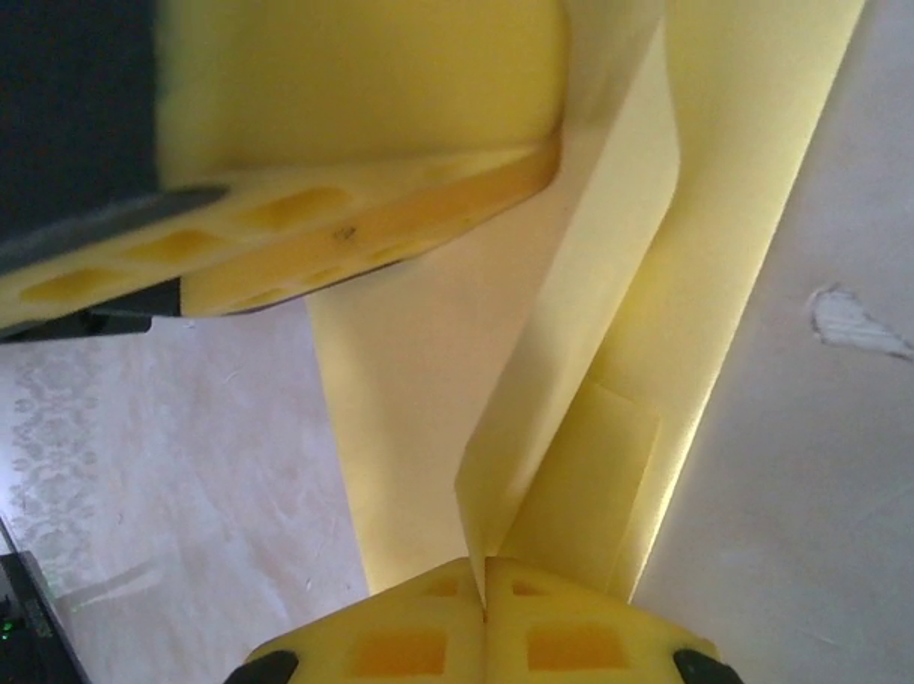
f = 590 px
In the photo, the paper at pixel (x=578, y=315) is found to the right of the gripper.
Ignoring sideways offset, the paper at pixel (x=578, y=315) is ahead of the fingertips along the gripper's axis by 0.9 cm.
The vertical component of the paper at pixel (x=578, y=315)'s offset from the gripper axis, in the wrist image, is 4.3 cm up.
